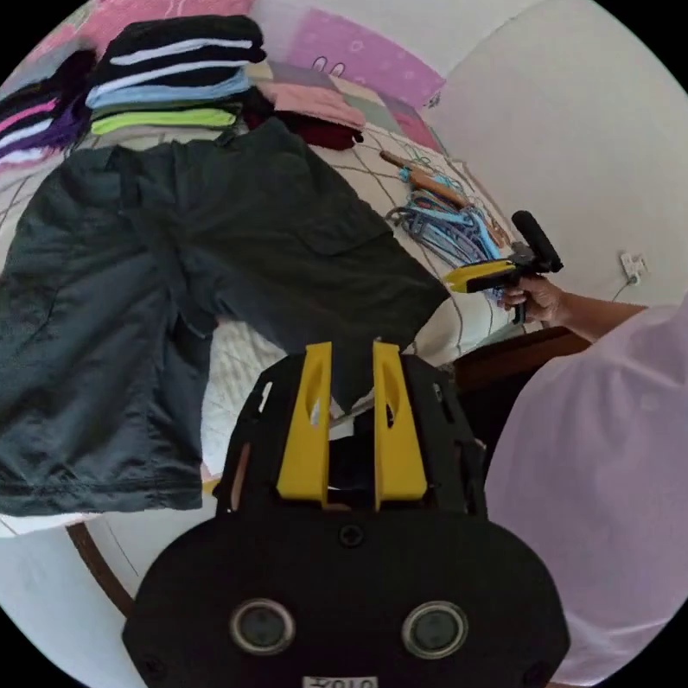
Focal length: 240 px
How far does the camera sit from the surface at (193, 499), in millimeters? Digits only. 238
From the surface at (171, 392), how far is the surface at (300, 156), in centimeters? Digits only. 51.8
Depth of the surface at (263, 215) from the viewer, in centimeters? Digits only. 36.4
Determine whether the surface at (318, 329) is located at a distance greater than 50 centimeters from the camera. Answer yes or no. No.
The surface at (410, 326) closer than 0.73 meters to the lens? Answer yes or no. Yes.
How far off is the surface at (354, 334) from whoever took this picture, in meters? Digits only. 0.380
